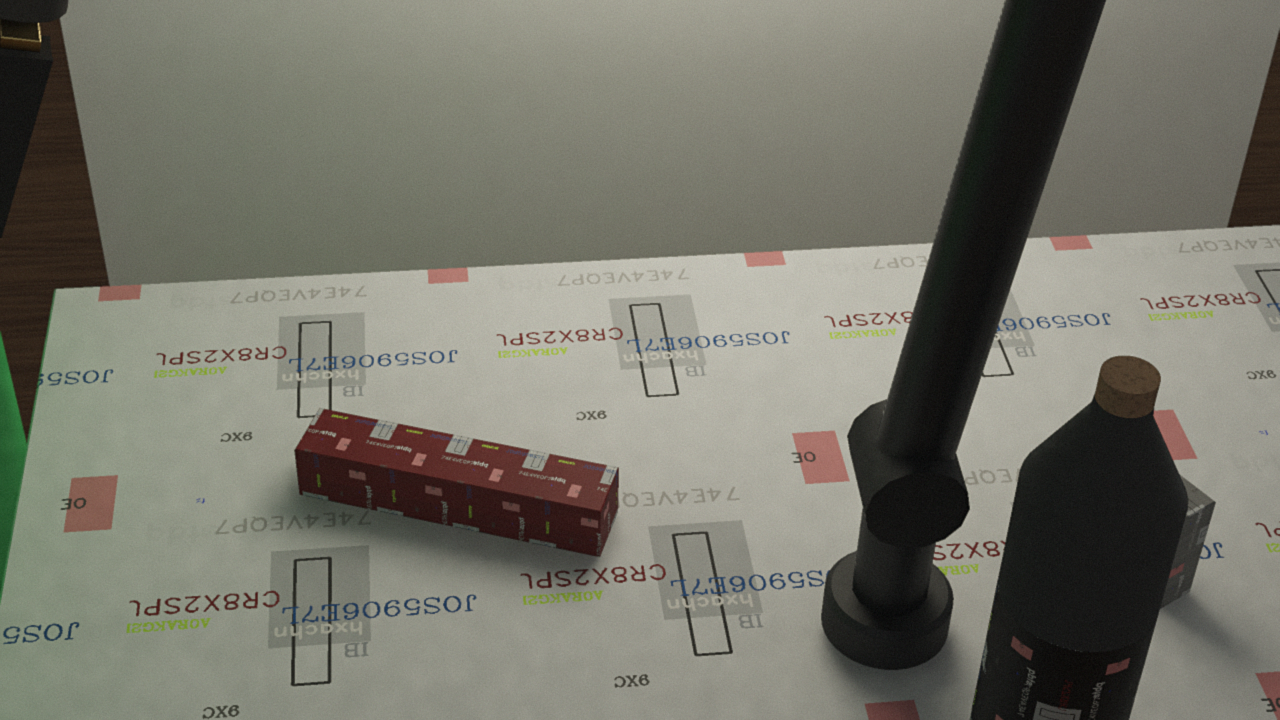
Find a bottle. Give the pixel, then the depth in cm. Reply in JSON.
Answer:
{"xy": [1085, 560], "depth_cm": 100.4}

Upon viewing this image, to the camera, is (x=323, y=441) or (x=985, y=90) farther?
(x=323, y=441)

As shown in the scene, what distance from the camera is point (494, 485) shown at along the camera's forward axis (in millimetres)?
1295

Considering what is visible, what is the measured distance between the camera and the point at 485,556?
1305 millimetres

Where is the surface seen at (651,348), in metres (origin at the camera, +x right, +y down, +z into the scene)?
(0.009, -0.009, 1.477)

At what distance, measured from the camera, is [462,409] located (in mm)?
1418

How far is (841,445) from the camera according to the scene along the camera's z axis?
1.398m

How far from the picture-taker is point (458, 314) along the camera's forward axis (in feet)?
4.932

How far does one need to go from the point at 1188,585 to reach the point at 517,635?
17.33 inches

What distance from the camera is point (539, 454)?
132.0cm

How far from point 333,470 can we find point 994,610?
469mm

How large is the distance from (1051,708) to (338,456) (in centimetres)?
50.5

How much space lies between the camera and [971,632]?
4.143 ft

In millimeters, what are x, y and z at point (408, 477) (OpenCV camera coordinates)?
(-154, 78, 1306)

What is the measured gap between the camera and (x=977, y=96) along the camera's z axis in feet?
3.335

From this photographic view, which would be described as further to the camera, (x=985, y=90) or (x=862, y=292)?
(x=862, y=292)

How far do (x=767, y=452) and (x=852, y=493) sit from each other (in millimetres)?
70
